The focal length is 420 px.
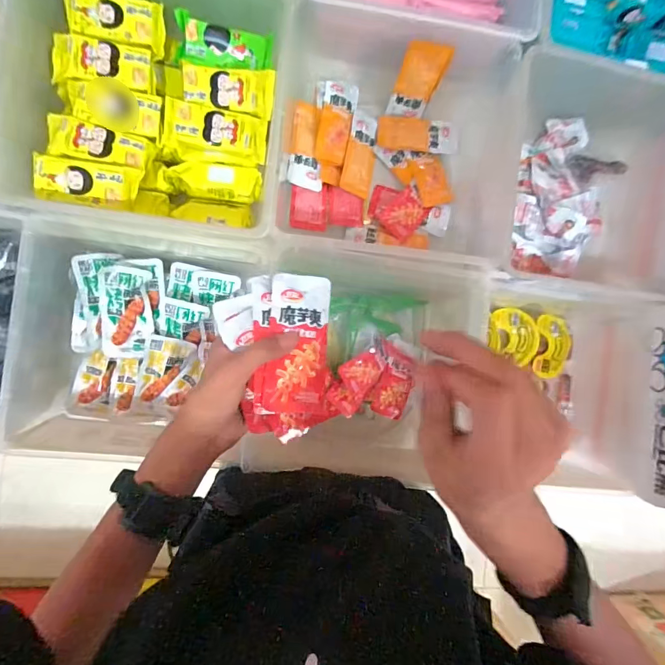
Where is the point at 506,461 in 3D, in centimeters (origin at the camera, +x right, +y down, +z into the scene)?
(8.8, 6.5, 21.1)

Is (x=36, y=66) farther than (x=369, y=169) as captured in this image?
No

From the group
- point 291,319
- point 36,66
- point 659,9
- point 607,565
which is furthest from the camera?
point 607,565

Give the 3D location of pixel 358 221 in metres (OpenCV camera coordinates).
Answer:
(0.038, -0.163, 0.613)

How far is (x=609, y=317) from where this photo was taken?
71.9 cm

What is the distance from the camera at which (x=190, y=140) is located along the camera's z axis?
1.640 ft

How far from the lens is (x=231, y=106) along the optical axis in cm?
50.4

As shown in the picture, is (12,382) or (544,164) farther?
(544,164)

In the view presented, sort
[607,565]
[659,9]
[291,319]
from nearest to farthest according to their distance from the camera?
[291,319]
[659,9]
[607,565]

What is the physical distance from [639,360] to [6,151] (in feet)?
2.91

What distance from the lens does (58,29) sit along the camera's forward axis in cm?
47.8

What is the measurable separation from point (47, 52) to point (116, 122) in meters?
0.10

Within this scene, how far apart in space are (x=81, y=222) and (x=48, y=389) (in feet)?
0.84

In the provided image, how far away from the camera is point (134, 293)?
1.944ft

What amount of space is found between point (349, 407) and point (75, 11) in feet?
1.96

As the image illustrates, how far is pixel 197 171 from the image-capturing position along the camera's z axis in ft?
1.79

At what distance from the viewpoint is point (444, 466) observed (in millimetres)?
244

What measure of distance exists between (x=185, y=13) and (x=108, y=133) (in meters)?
0.17

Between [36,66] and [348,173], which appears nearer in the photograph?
[36,66]

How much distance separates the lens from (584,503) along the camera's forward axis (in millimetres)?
1991

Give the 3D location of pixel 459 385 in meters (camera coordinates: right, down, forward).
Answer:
(0.066, 0.027, 0.216)

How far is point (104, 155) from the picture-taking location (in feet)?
1.60

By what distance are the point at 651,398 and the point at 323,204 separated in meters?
0.57
